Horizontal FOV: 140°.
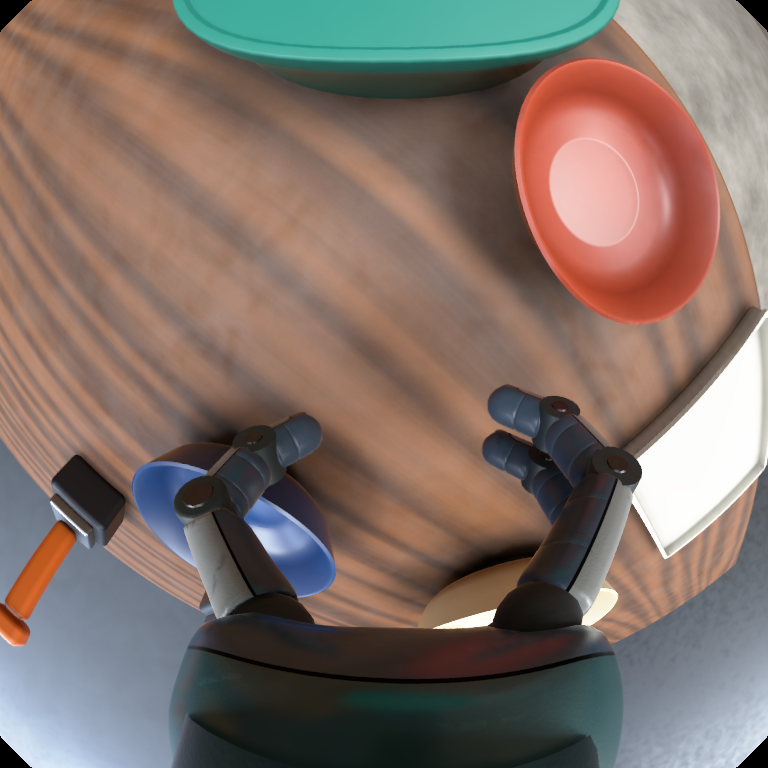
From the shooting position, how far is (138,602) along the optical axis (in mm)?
1338

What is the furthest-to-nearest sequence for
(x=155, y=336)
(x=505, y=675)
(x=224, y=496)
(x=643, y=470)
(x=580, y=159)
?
(x=643, y=470)
(x=155, y=336)
(x=580, y=159)
(x=224, y=496)
(x=505, y=675)

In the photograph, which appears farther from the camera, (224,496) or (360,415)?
(360,415)

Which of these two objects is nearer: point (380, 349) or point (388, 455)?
point (380, 349)

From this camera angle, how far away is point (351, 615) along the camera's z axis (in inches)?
12.85

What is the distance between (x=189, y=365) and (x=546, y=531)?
295mm

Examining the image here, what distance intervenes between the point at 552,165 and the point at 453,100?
5.2 centimetres

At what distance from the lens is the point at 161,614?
55.25 inches

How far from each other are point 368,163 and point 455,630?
0.155 metres

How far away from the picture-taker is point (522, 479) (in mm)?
99

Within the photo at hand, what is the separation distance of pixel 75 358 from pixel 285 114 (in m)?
0.244

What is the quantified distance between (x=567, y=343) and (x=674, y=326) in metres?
0.084

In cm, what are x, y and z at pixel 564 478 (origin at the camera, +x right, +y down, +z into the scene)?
(5.6, 2.9, 8.3)

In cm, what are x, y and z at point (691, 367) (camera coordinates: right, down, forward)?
(21.3, -1.1, 14.3)

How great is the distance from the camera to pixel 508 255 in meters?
0.128

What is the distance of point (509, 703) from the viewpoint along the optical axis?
0.020 metres

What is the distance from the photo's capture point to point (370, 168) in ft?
0.374

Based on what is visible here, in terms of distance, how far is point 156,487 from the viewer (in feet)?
0.578

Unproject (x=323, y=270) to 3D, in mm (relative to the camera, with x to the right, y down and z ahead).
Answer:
(-28, -53, 137)

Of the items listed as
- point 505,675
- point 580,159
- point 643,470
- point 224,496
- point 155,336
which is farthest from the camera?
point 643,470

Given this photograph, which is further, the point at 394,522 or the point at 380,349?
the point at 394,522

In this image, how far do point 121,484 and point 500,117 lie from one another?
42.5 cm

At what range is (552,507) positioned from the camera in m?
0.080
